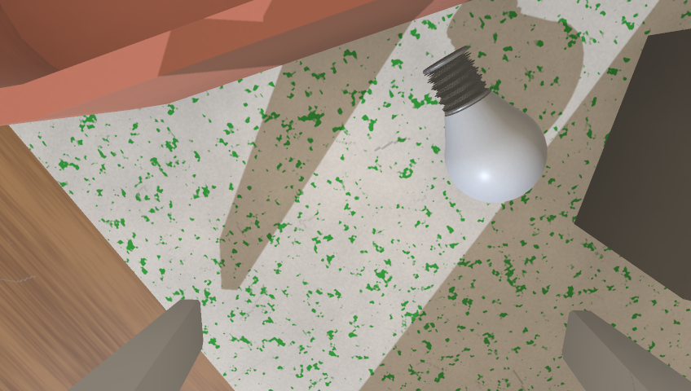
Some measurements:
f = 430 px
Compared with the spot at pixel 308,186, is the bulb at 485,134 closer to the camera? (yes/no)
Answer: Yes.
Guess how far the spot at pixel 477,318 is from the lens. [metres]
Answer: 0.13
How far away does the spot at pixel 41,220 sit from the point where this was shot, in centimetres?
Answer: 13
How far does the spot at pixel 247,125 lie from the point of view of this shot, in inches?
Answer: 5
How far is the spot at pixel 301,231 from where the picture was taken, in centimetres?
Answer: 13
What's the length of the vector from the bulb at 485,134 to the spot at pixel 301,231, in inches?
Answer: 2
